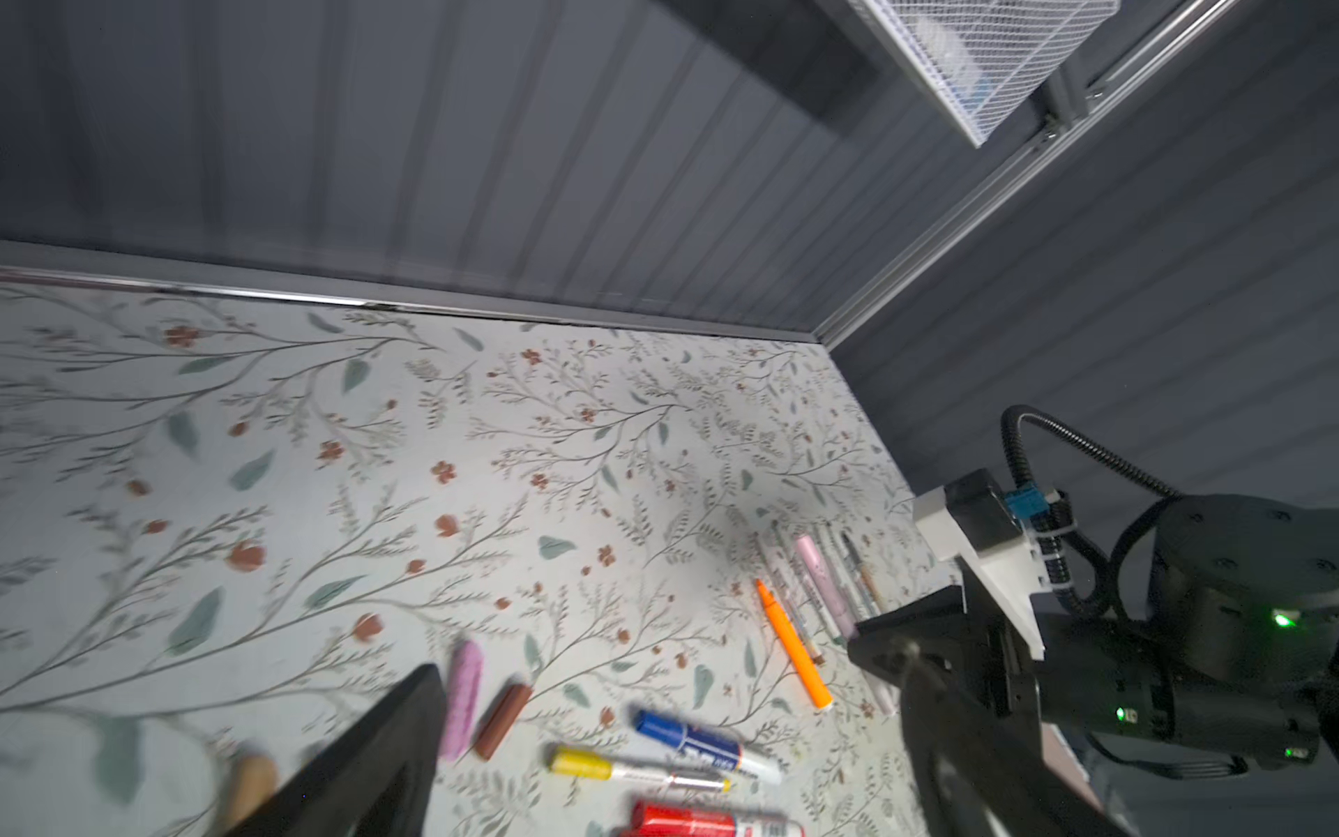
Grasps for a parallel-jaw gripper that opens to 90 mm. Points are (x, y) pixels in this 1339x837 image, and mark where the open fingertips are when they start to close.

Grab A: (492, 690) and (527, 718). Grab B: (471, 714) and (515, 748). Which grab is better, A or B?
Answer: A

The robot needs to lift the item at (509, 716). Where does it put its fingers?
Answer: [[464, 799], [532, 659]]

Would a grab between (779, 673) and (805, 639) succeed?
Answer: Yes

